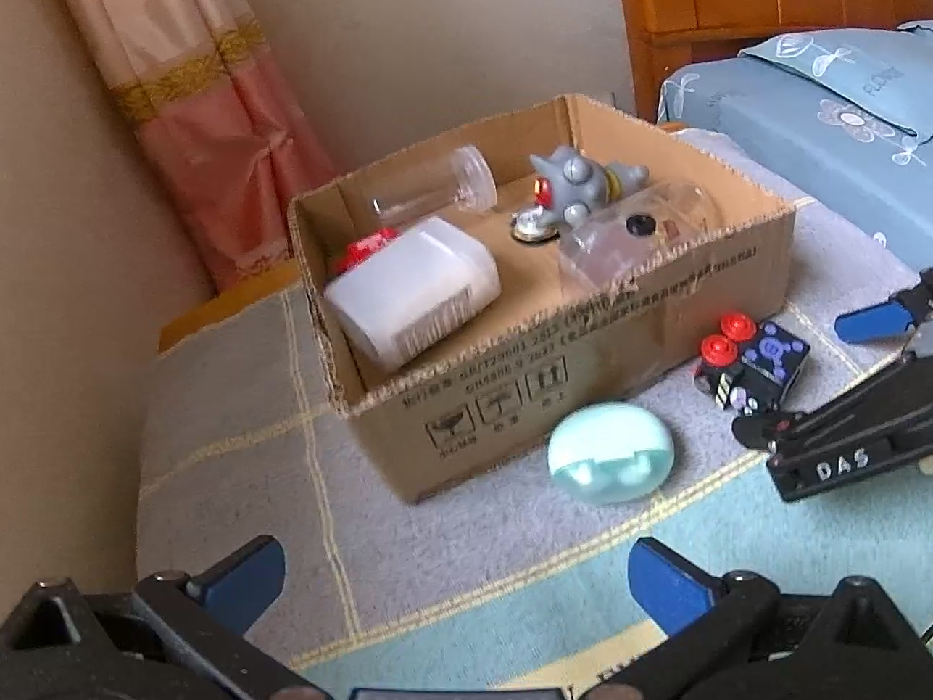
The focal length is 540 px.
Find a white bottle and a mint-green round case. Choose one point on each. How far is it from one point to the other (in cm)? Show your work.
White bottle: pixel (411, 297), depth: about 27.9 cm
Mint-green round case: pixel (607, 452), depth: about 23.3 cm
Offset across the image: about 12.0 cm
Depth offset = 27.9 - 23.3 = 4.6 cm
Total distance = sqrt(offset across the image^2 + depth offset^2) = sqrt(12.0^2 + 4.6^2) = 12.9 cm
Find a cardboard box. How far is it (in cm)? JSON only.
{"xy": [607, 355], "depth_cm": 24.1}
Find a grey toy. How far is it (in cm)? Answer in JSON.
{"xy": [572, 180], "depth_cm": 30.0}
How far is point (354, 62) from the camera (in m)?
0.854
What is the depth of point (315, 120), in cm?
91.3
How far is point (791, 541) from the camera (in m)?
0.203
